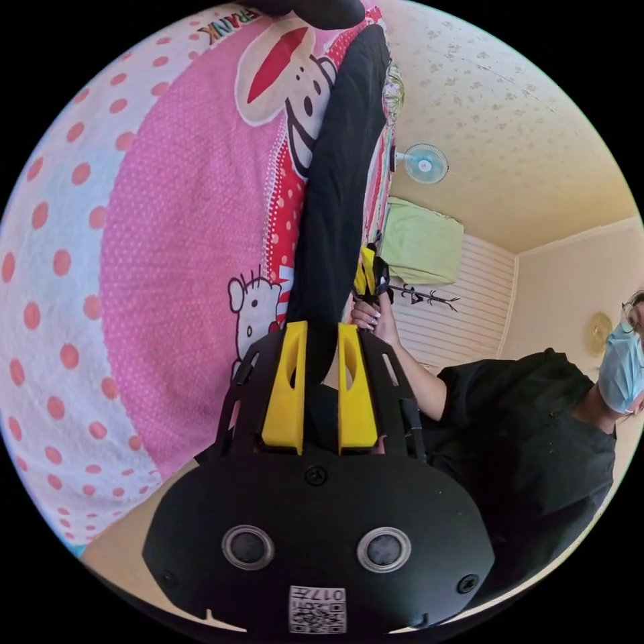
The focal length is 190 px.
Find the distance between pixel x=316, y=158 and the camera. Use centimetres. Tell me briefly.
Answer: Close to 17.9 centimeters.
